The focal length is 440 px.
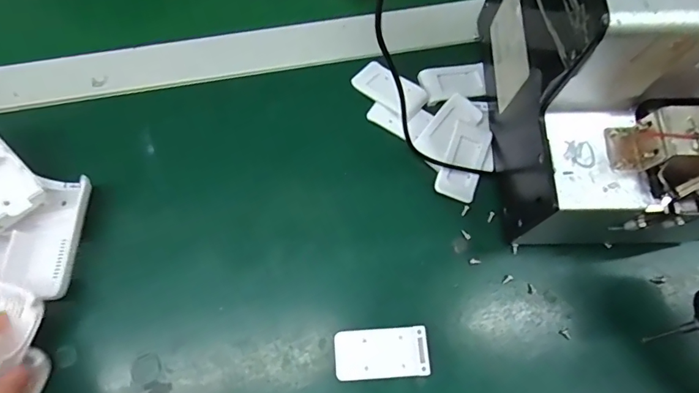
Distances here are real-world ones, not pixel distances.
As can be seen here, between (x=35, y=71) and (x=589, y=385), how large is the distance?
0.454 metres

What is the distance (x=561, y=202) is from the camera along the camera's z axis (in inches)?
8.62

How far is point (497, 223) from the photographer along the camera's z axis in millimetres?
295

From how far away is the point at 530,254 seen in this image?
0.962 feet

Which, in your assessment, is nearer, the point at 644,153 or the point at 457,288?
the point at 644,153

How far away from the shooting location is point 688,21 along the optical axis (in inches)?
6.87

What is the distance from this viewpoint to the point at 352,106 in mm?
328

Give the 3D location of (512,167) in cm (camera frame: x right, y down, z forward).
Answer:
(11.1, -2.0, 29.8)

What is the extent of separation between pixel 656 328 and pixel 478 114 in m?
0.182

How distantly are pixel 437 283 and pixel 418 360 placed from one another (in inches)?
2.23

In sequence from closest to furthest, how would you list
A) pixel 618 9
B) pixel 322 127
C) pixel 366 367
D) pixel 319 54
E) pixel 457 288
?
pixel 618 9, pixel 366 367, pixel 457 288, pixel 322 127, pixel 319 54

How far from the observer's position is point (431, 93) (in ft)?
1.070

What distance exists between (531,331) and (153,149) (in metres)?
0.289

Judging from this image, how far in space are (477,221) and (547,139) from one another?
8.3 cm

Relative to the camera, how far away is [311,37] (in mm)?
385

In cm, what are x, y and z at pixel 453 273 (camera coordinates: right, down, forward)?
(7.0, 5.2, 29.4)

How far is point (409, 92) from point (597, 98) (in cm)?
13.0

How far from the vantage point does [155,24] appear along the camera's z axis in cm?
122.7

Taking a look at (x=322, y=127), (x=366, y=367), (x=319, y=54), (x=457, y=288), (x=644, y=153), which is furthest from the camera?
(x=319, y=54)

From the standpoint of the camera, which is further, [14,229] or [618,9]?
[14,229]

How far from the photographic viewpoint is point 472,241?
293mm

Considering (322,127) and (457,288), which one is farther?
(322,127)

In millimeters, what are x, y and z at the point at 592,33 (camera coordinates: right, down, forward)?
(102, -68, 183)
